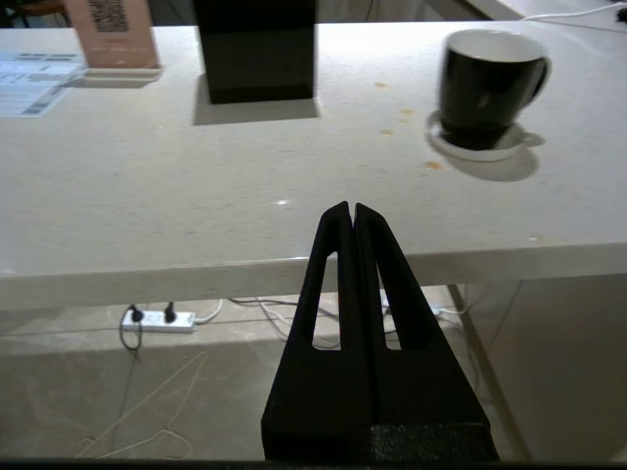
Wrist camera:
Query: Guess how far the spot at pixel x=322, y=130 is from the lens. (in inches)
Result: around 19.0 in
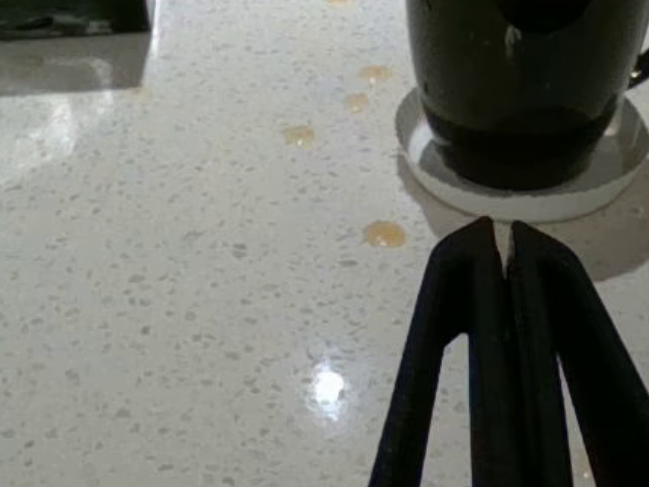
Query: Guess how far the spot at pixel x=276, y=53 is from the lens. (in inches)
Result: around 19.0 in
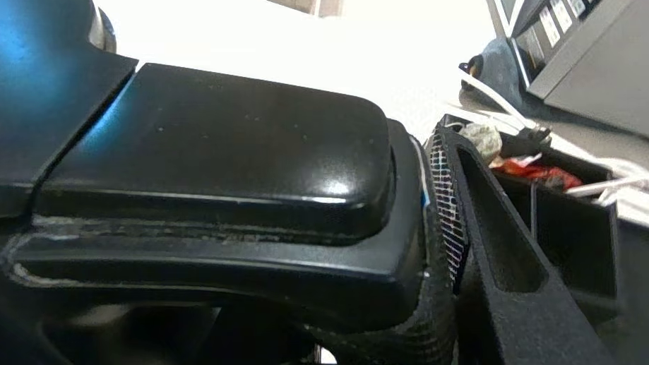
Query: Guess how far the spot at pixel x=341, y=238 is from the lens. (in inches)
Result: around 2.4 in
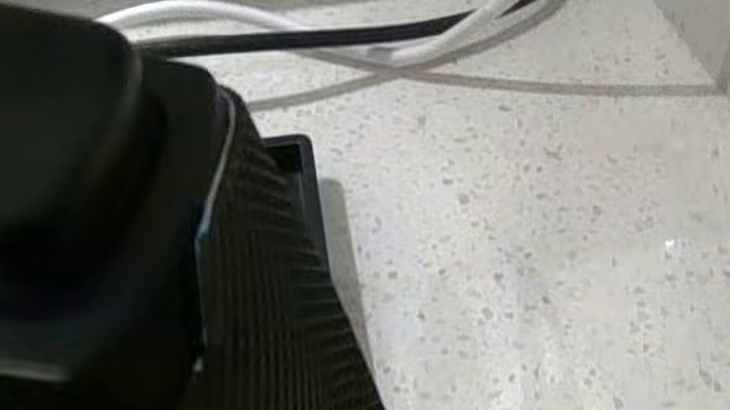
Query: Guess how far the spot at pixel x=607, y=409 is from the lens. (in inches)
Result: around 9.7 in
